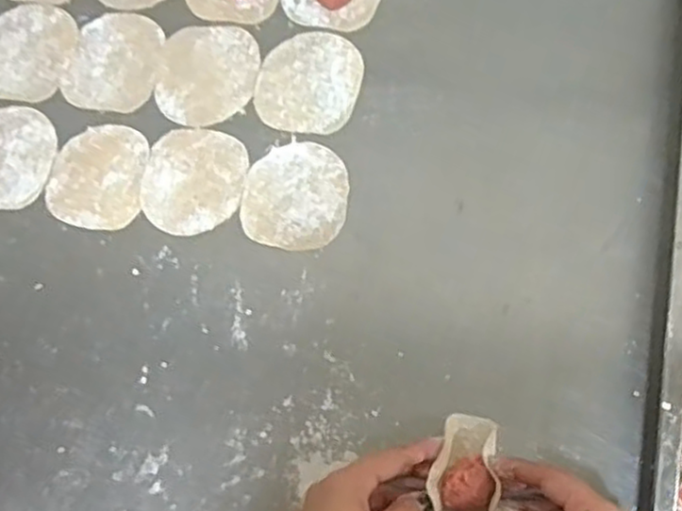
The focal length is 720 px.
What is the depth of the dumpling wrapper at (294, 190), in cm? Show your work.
Edges: (294, 141), (294, 252)
Physical span ≈ 8.3 cm
Span in pixels = 252 - 141 = 111 px
Depth = focal length * physical span / span in pixels = 720 * 8.3 / 111 = 53.8 cm
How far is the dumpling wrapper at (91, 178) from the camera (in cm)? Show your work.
Edges: (100, 125), (99, 231)
Physical span ≈ 8.1 cm
Span in pixels = sqrt((100 - 99)^2 + (231 - 125)^2) = 106 px
Depth = focal length * physical span / span in pixels = 720 * 8.1 / 106 = 55.0 cm
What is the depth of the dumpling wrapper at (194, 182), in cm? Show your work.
Edges: (141, 182), (245, 182)
Physical span ≈ 7.8 cm
Span in pixels = 245 - 141 = 104 px
Depth = focal length * physical span / span in pixels = 720 * 7.8 / 104 = 54.0 cm
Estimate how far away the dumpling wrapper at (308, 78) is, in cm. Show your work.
Edges: (255, 85), (362, 85)
Physical span ≈ 8.2 cm
Span in pixels = 362 - 255 = 107 px
Depth = focal length * physical span / span in pixels = 720 * 8.2 / 107 = 55.2 cm
